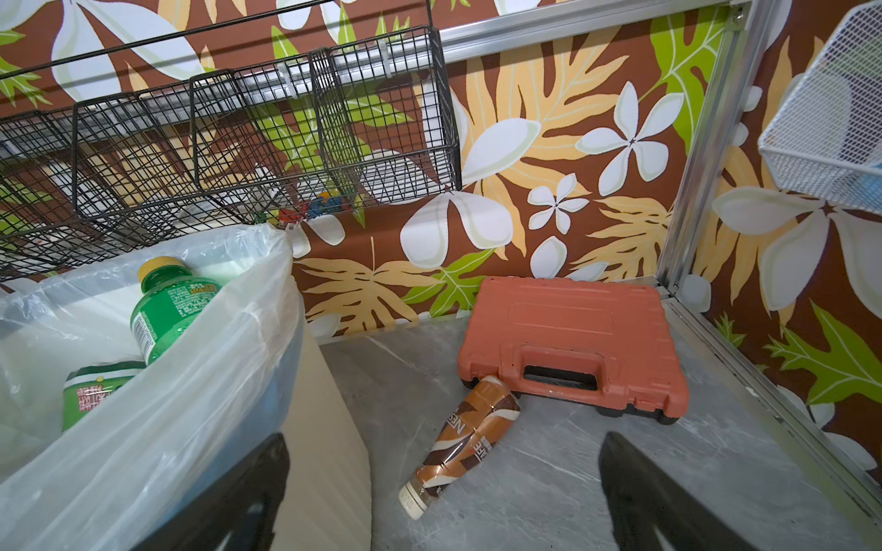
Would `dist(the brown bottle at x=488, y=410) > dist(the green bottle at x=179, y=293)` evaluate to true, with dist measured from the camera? yes
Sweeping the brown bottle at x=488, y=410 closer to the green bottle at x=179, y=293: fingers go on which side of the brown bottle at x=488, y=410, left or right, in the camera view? right
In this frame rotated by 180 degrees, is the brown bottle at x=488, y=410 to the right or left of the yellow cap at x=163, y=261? left
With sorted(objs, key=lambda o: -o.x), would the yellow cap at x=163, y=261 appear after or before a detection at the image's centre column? after
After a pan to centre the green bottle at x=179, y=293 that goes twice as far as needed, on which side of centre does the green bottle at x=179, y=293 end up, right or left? right
